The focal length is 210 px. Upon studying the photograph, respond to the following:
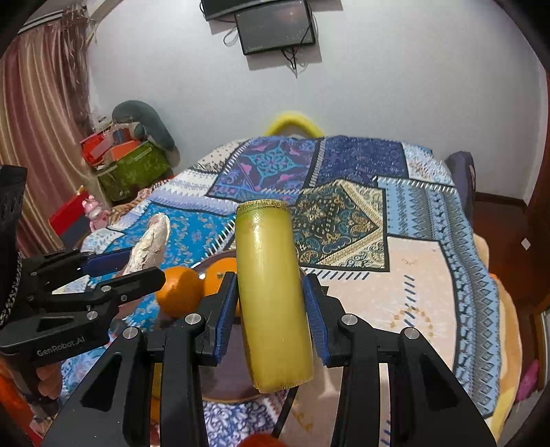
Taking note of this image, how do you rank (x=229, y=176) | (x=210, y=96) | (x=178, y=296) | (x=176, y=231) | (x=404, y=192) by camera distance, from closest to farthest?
(x=178, y=296) < (x=404, y=192) < (x=176, y=231) < (x=229, y=176) < (x=210, y=96)

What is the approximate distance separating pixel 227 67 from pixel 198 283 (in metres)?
1.27

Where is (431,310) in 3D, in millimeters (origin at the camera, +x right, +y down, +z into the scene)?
(181, 91, 171)

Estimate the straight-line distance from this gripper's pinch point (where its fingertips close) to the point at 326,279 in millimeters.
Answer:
141

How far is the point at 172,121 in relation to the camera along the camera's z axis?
1297 millimetres

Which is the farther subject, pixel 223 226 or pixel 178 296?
pixel 223 226

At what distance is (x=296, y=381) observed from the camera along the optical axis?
8.5cm

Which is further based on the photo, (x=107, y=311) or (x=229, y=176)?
(x=229, y=176)

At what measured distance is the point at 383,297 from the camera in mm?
204

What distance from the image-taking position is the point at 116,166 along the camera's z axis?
1.11 m

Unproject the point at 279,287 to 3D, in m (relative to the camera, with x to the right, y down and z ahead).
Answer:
(0.006, 0.030, 0.105)

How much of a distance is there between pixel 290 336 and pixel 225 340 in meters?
0.03

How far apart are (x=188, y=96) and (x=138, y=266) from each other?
1.43m

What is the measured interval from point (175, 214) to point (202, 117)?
44.30 inches

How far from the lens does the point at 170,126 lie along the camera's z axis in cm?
132.6

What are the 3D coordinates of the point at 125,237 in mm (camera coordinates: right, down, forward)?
(-277, 17, 345)

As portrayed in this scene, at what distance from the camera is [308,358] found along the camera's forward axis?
0.09 m

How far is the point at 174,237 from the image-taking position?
357mm

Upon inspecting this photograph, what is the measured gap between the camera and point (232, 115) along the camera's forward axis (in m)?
1.19

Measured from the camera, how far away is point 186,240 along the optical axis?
1.158 feet

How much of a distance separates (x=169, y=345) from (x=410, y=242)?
319 mm

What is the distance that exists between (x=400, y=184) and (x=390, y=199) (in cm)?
4.9

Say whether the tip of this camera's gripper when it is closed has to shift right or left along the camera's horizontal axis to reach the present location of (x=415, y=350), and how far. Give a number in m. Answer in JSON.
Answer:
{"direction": "right", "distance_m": 0.052}

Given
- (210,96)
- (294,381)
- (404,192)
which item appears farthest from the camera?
(210,96)

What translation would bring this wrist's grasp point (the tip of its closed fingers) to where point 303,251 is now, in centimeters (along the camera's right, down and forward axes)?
(4.8, -0.5, 16.2)

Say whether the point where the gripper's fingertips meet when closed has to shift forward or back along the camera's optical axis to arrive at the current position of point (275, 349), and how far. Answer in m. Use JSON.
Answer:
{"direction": "back", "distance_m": 0.038}
